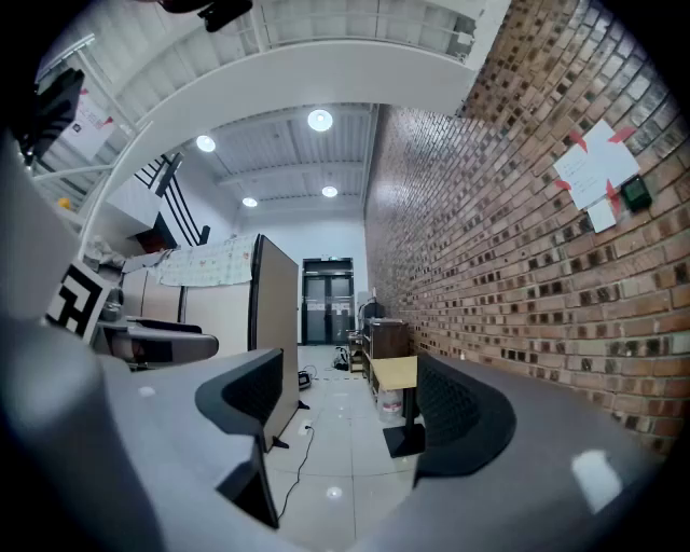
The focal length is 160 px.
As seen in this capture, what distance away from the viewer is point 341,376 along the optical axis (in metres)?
2.759

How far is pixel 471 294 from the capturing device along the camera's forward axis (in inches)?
36.04

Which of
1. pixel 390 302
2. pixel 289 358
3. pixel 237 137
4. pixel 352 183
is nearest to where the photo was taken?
pixel 289 358

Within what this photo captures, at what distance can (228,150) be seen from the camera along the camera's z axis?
3551 mm

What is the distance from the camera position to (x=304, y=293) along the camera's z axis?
18.751 ft

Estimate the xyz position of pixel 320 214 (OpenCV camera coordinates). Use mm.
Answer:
(-1068, -2399, 6212)

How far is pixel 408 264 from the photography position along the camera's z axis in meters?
2.050

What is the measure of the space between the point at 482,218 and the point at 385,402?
5.974 ft

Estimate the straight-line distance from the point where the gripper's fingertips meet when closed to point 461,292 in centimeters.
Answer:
122.3

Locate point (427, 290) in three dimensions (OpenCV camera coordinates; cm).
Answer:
(80.2, 16.2, 154.6)

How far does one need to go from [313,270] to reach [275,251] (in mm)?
4507

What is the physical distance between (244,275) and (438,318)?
1.644m

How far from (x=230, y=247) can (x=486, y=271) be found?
1.854 meters

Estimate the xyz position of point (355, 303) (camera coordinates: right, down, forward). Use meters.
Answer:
(0.261, 1.004, 5.584)

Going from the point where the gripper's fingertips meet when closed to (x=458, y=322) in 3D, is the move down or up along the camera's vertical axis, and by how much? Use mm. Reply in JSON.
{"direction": "down", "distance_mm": 303}

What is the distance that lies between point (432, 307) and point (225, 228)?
6959 millimetres

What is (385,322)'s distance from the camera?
183.1cm

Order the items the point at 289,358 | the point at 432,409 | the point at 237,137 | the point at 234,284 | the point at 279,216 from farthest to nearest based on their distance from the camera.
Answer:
the point at 279,216
the point at 237,137
the point at 289,358
the point at 234,284
the point at 432,409

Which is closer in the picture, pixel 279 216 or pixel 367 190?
pixel 367 190

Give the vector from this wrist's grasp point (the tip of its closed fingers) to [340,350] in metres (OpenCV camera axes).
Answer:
(-0.159, 1.633, 3.300)

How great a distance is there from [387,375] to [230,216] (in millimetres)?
7293

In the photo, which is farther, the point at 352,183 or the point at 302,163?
the point at 352,183

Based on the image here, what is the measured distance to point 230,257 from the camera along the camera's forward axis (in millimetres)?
1170

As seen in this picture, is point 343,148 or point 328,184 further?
point 328,184

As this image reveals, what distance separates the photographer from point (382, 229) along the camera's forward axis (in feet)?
10.918

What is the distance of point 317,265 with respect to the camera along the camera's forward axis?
232.68 inches

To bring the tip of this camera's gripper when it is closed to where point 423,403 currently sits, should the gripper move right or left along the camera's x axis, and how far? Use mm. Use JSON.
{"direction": "right", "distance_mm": 48}
